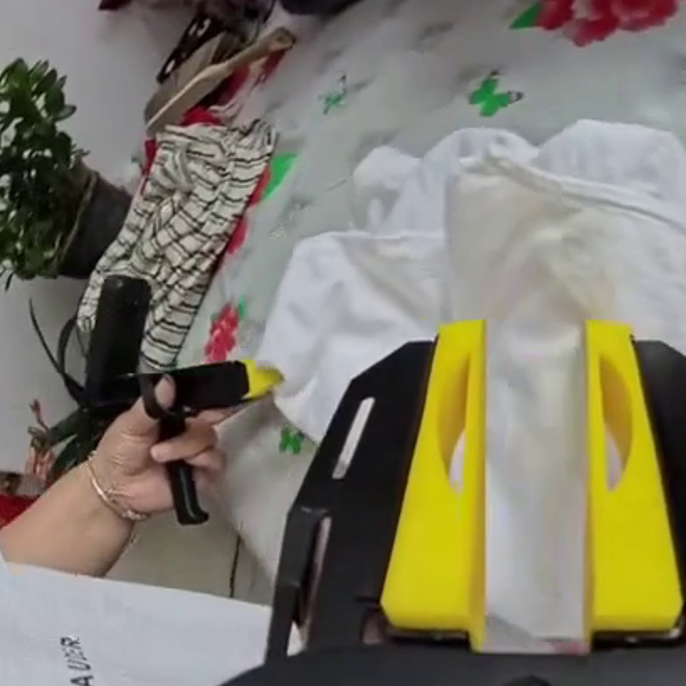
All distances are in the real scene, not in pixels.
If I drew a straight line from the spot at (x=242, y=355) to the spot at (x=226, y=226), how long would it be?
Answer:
Approx. 6.3 inches
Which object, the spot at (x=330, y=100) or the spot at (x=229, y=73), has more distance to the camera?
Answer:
The spot at (x=229, y=73)
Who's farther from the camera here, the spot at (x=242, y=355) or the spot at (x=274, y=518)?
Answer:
The spot at (x=242, y=355)
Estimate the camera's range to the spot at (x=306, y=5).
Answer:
Approx. 20.6 inches
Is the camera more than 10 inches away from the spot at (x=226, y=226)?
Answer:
Yes
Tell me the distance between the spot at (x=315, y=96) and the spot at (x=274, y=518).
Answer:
Approx. 16.5 inches
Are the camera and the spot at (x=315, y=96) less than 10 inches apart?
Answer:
No
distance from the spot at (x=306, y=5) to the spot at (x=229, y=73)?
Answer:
Approx. 8.5 inches
